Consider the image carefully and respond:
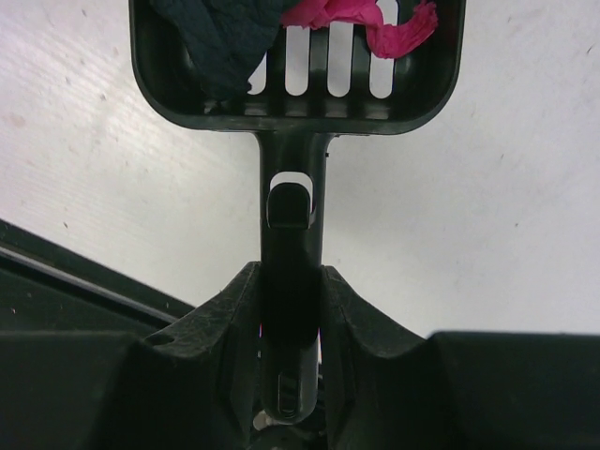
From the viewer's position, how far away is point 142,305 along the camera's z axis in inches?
11.19

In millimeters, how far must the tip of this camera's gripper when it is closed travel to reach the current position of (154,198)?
139

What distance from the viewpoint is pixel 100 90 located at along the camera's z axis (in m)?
0.213

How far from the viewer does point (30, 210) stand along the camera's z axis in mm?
238

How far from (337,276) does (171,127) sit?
0.157 metres

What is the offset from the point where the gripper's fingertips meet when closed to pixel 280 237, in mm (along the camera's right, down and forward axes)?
(-3, -14, -26)

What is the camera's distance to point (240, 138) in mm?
236

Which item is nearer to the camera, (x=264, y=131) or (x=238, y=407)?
(x=238, y=407)

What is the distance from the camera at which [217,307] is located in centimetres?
9.5

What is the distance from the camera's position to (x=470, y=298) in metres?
0.326

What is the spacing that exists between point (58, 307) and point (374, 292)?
245 mm

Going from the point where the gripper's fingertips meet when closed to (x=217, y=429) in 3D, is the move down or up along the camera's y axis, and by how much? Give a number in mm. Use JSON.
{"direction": "down", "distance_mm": 21}

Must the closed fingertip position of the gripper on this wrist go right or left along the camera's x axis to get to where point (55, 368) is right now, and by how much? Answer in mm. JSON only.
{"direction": "left", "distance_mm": 18}

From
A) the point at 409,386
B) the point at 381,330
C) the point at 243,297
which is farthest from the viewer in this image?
the point at 243,297

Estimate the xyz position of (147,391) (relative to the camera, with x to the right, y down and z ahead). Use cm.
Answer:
(-1.7, 1.9, 4.2)

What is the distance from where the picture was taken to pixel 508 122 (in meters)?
0.257

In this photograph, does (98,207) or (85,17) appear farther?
(98,207)

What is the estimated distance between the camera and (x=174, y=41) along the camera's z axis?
0.123m

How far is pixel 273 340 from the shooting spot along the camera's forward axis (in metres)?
0.131

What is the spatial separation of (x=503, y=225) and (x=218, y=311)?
27.6 cm

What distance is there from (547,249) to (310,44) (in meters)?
0.299

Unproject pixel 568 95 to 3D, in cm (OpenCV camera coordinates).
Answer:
(18.8, -9.0, 25.4)

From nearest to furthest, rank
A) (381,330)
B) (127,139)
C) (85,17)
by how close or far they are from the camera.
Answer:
(381,330) < (85,17) < (127,139)

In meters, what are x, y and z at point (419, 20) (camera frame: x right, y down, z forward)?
(0.038, -0.064, 0.114)

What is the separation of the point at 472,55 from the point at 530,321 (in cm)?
25.7
